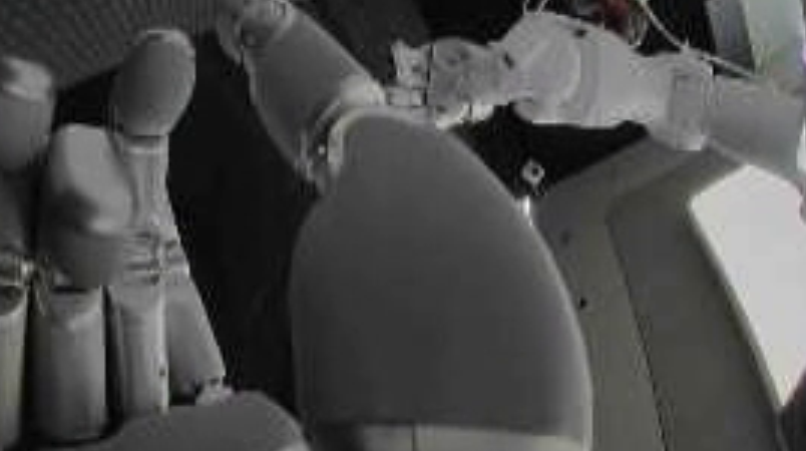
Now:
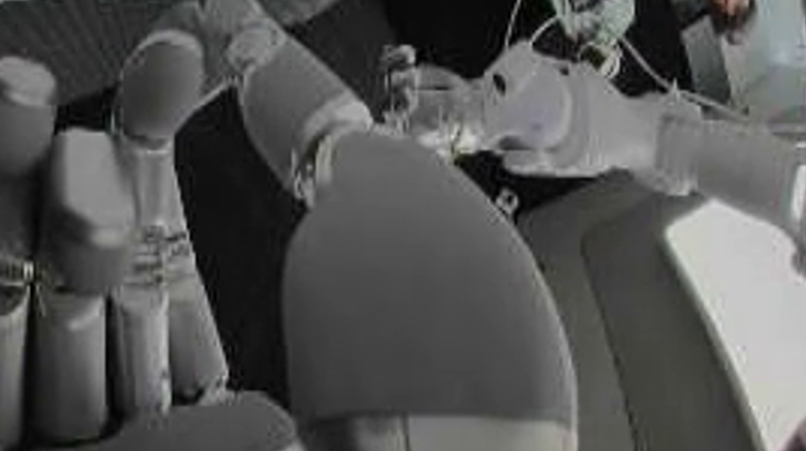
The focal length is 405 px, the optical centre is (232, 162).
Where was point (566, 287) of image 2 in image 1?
[591, 256]
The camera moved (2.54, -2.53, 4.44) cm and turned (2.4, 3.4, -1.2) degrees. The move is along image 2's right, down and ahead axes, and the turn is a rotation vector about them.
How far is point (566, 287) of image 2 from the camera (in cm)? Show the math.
Match in image 1: (591, 256)
Lens distortion: too large to triangulate
Depth by eye ≈ 203.3 cm
